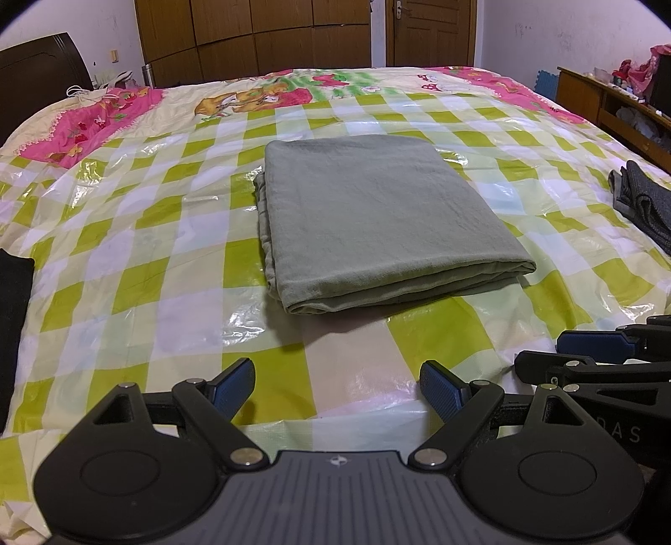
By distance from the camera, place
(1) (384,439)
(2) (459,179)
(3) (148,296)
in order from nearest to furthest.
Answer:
(1) (384,439)
(3) (148,296)
(2) (459,179)

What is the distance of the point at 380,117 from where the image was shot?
0.49 meters

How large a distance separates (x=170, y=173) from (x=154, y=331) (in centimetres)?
29.0

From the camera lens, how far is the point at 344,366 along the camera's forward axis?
0.602 ft

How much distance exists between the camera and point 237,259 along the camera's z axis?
253 mm

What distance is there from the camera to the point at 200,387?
94 millimetres

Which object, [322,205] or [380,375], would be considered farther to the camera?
[322,205]

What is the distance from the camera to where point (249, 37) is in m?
1.59

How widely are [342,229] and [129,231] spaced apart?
248 mm

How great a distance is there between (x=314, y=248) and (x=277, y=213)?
0.161ft

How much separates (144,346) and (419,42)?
3139 millimetres

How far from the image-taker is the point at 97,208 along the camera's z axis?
346 mm

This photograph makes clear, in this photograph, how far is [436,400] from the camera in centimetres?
12.2

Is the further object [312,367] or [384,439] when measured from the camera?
[312,367]

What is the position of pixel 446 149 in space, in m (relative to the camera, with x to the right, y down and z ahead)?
(0.151, -0.201, 0.391)

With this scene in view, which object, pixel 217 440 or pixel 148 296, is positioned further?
pixel 148 296

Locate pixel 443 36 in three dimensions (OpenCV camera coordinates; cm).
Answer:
(97.8, -238.2, 207.1)

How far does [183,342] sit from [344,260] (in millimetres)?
127

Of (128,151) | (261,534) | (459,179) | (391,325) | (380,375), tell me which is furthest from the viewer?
(128,151)

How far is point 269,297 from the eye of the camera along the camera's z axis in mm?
226

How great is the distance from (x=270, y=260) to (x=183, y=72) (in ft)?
7.85

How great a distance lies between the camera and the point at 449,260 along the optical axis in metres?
0.20

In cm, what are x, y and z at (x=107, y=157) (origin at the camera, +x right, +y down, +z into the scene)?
(-44.7, -26.0, 44.1)
